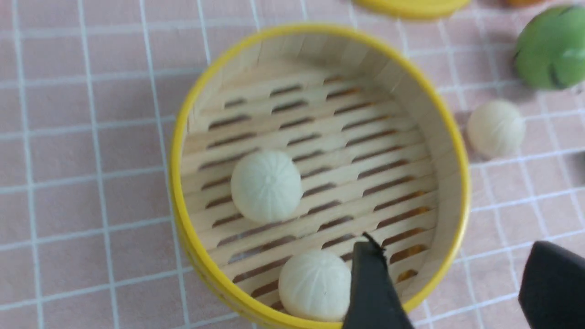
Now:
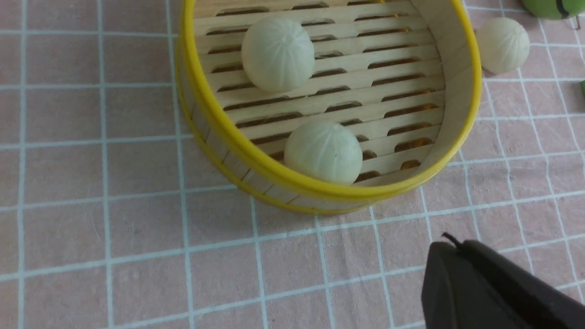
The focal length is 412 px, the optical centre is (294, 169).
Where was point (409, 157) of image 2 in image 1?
[405, 268]
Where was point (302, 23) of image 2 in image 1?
[290, 143]
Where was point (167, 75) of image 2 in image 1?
[167, 209]
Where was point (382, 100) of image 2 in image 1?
[374, 210]
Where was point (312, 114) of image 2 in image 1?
[306, 236]
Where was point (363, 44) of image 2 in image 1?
[352, 154]
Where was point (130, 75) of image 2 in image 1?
[131, 214]
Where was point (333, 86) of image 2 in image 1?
[325, 202]
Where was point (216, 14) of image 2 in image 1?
[207, 147]
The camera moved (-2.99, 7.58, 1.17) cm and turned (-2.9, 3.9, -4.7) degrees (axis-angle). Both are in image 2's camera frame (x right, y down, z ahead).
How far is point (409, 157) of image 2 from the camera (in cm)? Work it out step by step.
In image 1: (405, 268)
Lens distortion: small
Without the rotation = (405, 268) rotated by (2.9, -3.9, 4.7) degrees = (367, 252)
Parallax in y = 252 - 157 = 95 px
Pixels from centre = 252 - 169 = 83 px
Depth = (focal length · move down - pixels from centre · move ahead) / parallax = (412 · 7.58 - 83 · 1.17) / 95 = (3122.96 - 97.11) / 95 = 3025.85 / 95 = 31.9 cm
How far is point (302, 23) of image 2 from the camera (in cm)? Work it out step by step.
In image 1: (290, 143)
Lens distortion: small
Without the rotation = (290, 143) rotated by (2.9, -3.9, 4.7) degrees = (265, 120)
Parallax in y = 120 - 23 = 97 px
Pixels from centre = 120 - 169 = -49 px
Depth = (focal length · move down - pixels from centre · move ahead) / parallax = (412 · 7.58 - (-49) · 1.17) / 97 = (3122.96 - (-57.33)) / 97 = 3180.29 / 97 = 32.8 cm
